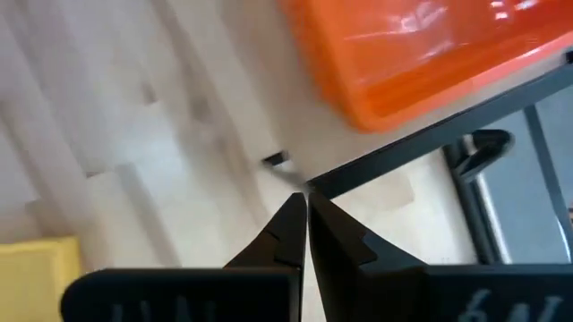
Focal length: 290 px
What's the range from the camera to point (121,121) (inches)? Round it.
11 inches
What's the range from the camera to point (167,77) (inches)? Round it.
11 inches
What's the range from the camera to point (294,162) (inches)? Round it.
12 inches
What's the range from the camera to point (528,150) (inches)? Round it.
14 inches
What's the range from the camera to point (381,215) (inches)? Round it.
13 inches
